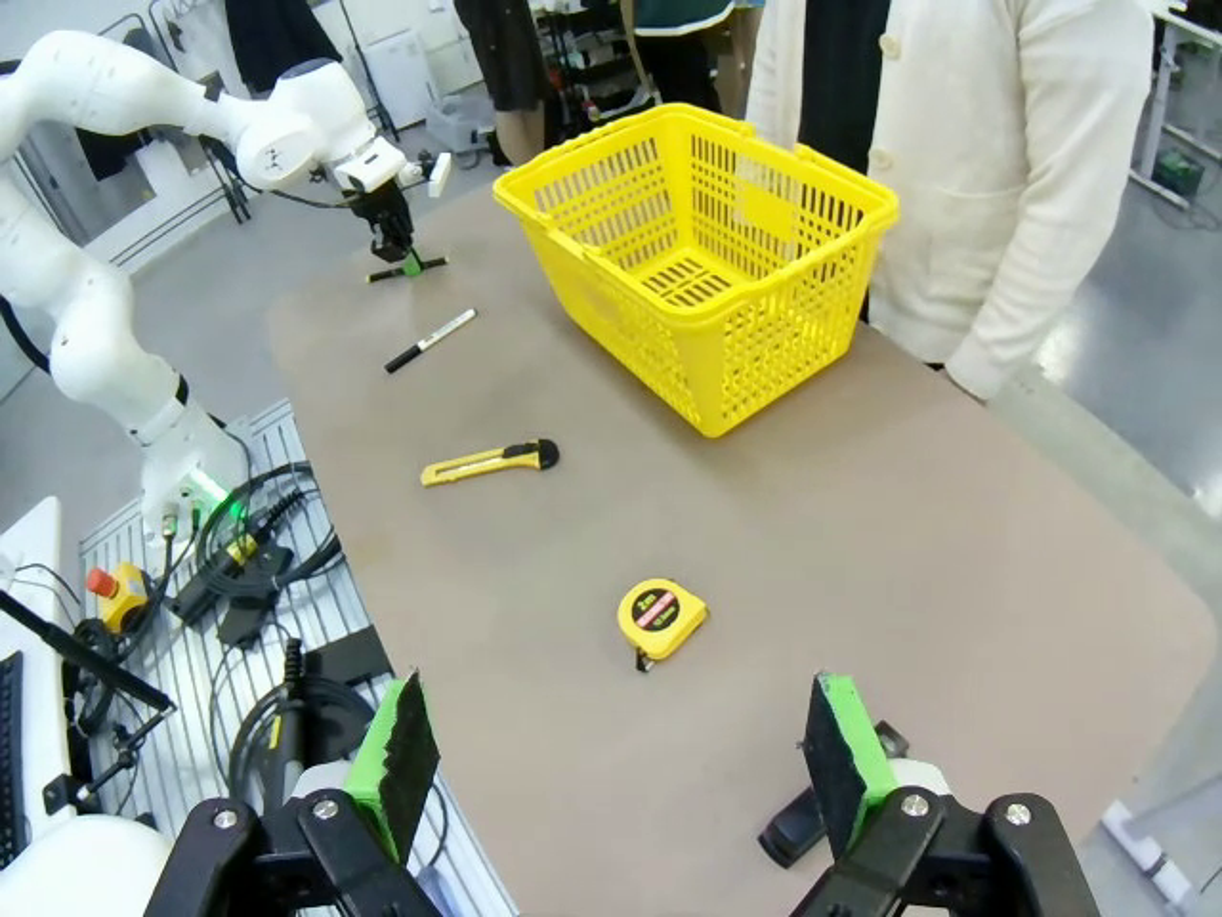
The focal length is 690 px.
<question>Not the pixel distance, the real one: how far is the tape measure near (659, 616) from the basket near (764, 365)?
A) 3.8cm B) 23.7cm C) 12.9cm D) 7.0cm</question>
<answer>B) 23.7cm</answer>
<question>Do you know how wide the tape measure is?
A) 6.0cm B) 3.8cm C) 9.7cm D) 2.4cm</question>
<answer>A) 6.0cm</answer>
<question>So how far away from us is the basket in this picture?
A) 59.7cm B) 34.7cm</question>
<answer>A) 59.7cm</answer>
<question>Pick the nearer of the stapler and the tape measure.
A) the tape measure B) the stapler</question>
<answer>B) the stapler</answer>
